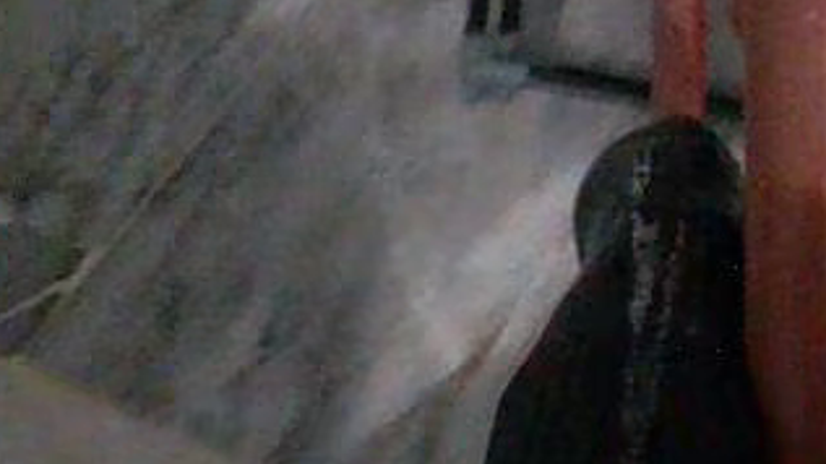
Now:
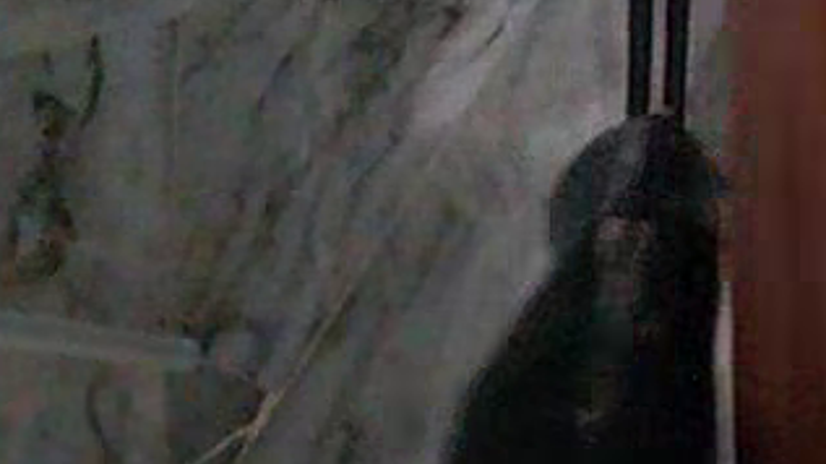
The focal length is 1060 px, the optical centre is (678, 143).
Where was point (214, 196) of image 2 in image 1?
[37, 69]
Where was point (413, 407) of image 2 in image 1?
[240, 267]
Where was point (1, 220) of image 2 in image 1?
out of view
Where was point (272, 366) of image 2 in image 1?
[92, 228]
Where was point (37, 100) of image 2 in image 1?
out of view
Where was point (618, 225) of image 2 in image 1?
on the gripper
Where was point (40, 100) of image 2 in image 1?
out of view
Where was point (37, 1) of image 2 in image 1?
out of view
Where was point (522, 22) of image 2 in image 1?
out of view
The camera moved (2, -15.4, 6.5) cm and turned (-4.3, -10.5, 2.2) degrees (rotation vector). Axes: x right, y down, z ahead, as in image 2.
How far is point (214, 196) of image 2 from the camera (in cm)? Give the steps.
Match in image 1: (37, 69)
Lens distortion: small
Corrected for the turn = (37, 69) rotated by (4.3, 10.5, -2.2) degrees = (271, 17)
Parallax in y = 17 - 196 = -179 px
Pixels from centre = 17 - 143 = -126 px
Depth = (focal length · move down - pixels from centre · move ahead) / parallax = (1060 · (-15.4) - (-126) · 6.5) / (-179) = (-16324 - (-819)) / (-179) = -15505 / (-179) = 86.6 cm
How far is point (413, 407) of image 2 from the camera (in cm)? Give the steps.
Match in image 1: (240, 267)
Lens distortion: small
Corrected for the turn = (240, 267) rotated by (4.3, 10.5, -2.2) degrees = (459, 194)
Parallax in y = 194 - 407 = -213 px
Pixels from centre = 194 - 143 = 51 px
Depth = (focal length · move down - pixels from centre · move ahead) / parallax = (1060 · (-15.4) - 51 · 6.5) / (-213) = (-16324 - 331.5) / (-213) = -16655.5 / (-213) = 78.2 cm
